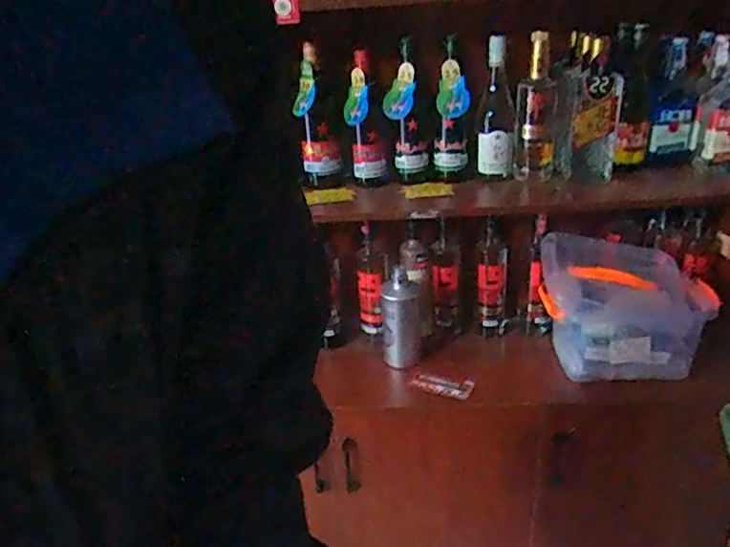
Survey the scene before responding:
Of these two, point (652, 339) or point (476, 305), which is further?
point (476, 305)

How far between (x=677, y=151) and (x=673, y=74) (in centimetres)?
13.7

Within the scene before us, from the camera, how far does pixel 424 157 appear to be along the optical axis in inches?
42.11

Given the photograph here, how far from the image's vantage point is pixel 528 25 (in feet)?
3.088

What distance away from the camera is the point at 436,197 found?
105.5cm

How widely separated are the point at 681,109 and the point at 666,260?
276mm

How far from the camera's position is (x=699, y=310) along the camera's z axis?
1.015 meters

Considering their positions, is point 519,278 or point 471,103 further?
point 519,278

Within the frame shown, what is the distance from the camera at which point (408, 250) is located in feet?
3.791

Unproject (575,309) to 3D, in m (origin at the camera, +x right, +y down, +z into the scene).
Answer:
(0.376, 0.064, 1.040)

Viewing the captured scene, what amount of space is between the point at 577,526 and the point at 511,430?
0.223 m

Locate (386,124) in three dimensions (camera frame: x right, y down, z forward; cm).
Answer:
(3.8, -26.6, 104.2)

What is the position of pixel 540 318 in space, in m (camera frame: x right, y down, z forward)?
(0.364, 0.094, 1.208)

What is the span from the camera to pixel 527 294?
1178 millimetres

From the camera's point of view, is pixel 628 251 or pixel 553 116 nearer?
pixel 553 116

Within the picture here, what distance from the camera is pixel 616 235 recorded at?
113.5 centimetres

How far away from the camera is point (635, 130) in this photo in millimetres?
1032

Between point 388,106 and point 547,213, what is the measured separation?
0.351 meters

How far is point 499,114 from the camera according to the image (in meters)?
1.023

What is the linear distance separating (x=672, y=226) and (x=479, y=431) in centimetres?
55.2

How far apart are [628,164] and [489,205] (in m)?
0.255
